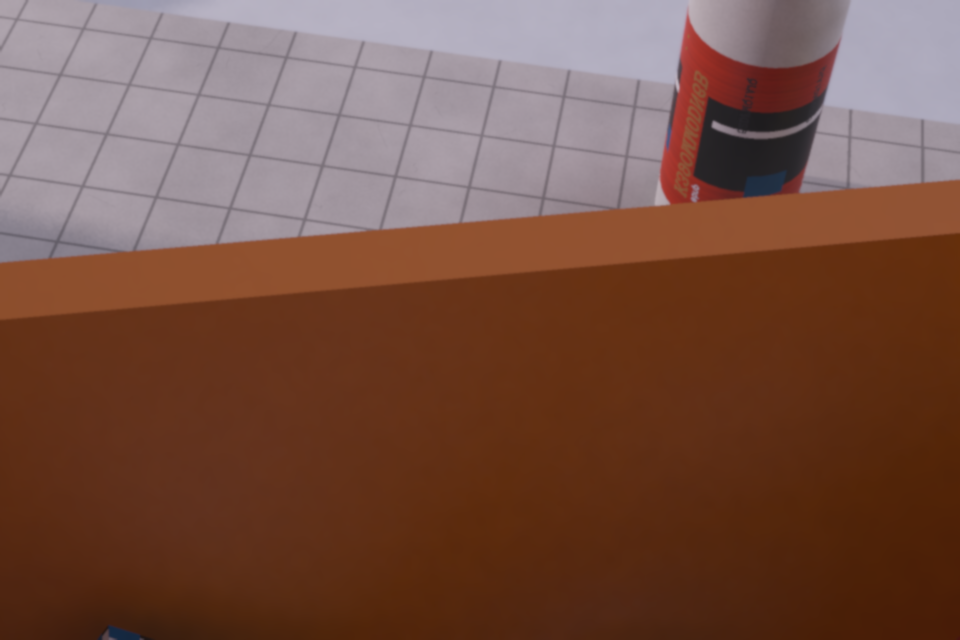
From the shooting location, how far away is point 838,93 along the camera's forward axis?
1.853 metres

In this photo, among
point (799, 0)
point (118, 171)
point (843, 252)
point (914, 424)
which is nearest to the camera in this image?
point (843, 252)

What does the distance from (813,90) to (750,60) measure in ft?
0.094

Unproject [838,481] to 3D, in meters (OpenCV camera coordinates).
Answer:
(0.078, 0.035, 0.345)

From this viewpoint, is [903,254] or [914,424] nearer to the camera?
[903,254]

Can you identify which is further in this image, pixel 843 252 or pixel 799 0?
pixel 799 0

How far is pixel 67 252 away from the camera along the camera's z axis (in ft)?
1.854

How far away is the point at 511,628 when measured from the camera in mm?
375

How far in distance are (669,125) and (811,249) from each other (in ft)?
0.912

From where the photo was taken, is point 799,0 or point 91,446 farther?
point 799,0

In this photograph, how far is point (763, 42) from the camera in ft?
1.619

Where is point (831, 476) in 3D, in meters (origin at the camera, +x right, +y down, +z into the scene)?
(0.076, 0.034, 0.343)

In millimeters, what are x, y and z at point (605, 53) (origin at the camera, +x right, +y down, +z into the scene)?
(148, -315, 1884)

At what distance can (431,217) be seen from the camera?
581mm

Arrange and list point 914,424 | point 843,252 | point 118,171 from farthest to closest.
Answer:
point 118,171, point 914,424, point 843,252

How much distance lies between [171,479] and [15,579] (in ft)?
0.153

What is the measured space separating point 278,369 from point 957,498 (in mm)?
164

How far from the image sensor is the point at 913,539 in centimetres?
37.0

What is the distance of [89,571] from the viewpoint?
32.9cm

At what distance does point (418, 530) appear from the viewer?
0.335m

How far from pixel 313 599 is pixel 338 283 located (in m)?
0.105

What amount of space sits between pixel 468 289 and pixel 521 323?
1.5 centimetres

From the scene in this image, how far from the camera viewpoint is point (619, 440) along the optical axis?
320mm
